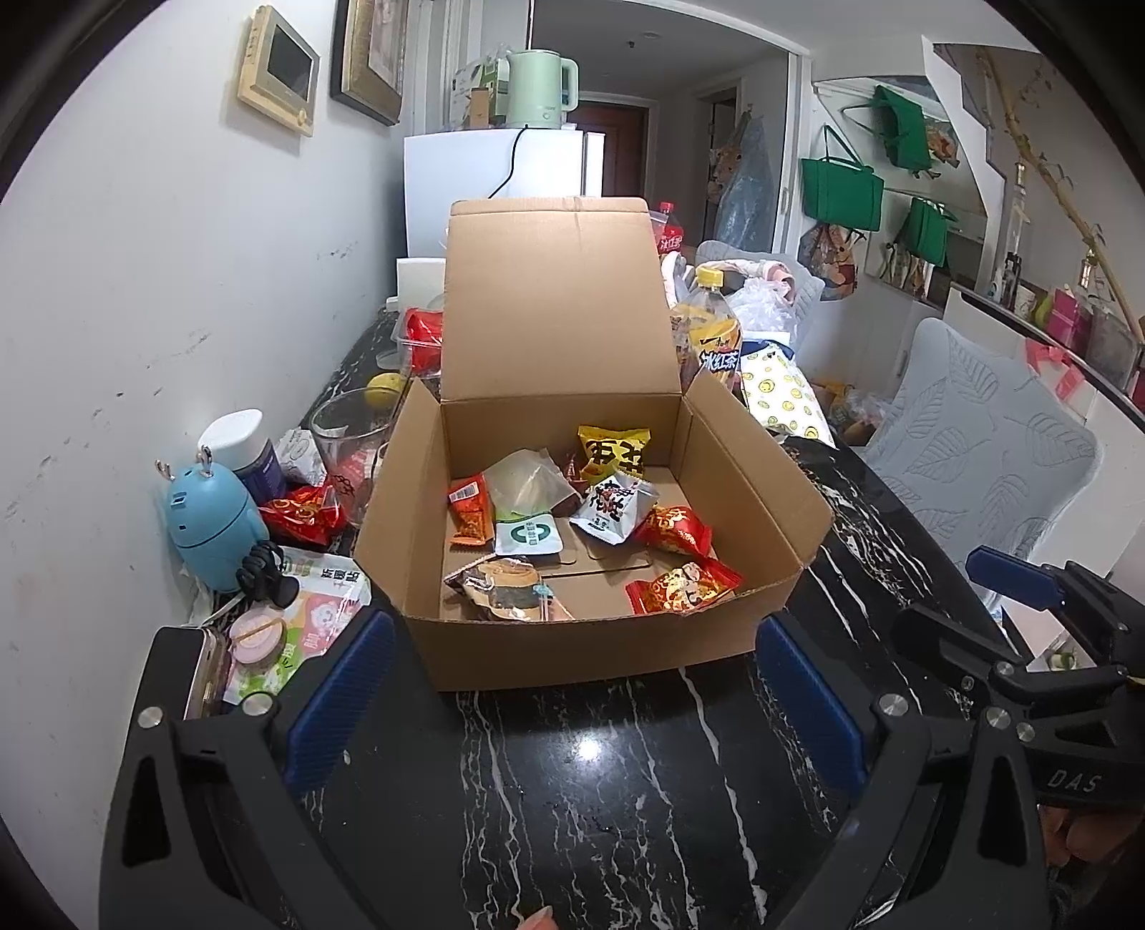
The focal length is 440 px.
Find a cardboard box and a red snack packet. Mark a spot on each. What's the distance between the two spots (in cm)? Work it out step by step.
Cardboard box: at (558, 334), depth ≈ 40.5 cm
Red snack packet: at (670, 528), depth ≈ 34.4 cm
Offset in the image plane ≈ 20.0 cm
Depth offset = 40.5 - 34.4 = 6.1 cm
Distance = sqrt(offset in the image plane^2 + depth offset^2) = sqrt(20.0^2 + 6.1^2) = 20.9 cm
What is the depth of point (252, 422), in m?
0.330
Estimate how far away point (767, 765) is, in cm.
21.7
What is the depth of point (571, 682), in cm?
26.6
